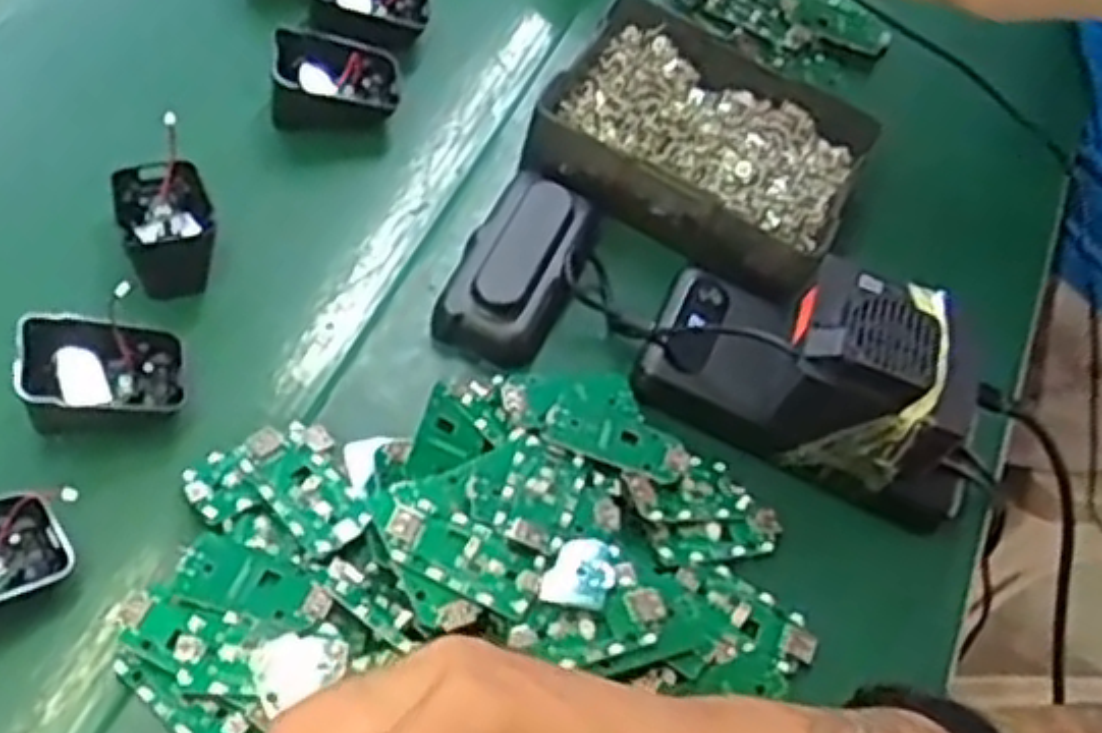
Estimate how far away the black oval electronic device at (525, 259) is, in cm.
57.0
